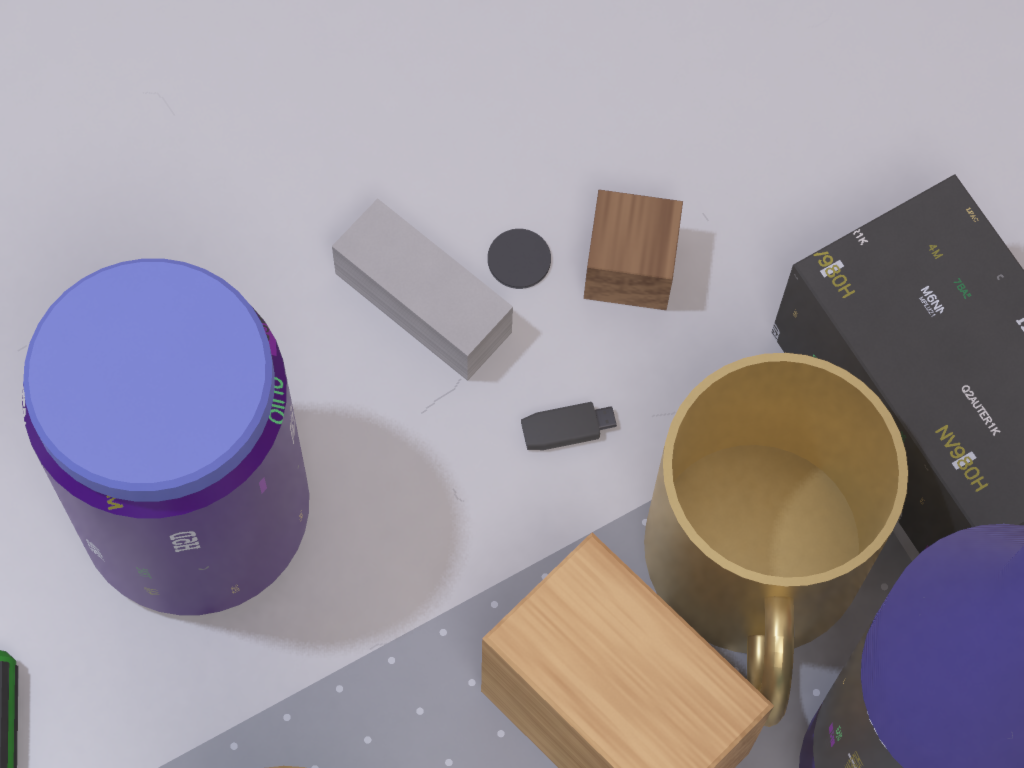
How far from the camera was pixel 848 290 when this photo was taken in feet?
2.895

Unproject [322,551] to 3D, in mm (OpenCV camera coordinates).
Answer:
(-70, 62, 919)

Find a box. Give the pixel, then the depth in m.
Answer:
(927, 350), 0.875 m

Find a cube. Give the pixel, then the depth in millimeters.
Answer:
[633,249], 927 millimeters

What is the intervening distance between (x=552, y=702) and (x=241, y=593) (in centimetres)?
13.7

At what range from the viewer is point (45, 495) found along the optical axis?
0.925m

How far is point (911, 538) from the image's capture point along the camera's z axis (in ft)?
3.023

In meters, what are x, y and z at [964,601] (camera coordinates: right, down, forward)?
(0.124, 0.059, 0.683)

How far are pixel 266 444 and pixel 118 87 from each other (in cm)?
24.2

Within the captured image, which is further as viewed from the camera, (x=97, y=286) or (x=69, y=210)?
(x=69, y=210)

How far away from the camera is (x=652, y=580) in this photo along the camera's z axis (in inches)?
35.97

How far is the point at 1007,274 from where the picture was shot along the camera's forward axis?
88.6 centimetres

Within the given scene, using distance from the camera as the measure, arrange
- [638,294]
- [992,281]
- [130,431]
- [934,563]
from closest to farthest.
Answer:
[934,563] < [130,431] < [992,281] < [638,294]

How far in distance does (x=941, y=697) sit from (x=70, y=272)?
40.9 cm

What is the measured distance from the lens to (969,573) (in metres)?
0.689

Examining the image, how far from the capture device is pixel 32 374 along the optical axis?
784 mm

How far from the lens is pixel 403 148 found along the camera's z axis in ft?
3.198

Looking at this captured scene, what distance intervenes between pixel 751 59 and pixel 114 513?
0.343 meters

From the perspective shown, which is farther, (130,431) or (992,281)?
(992,281)
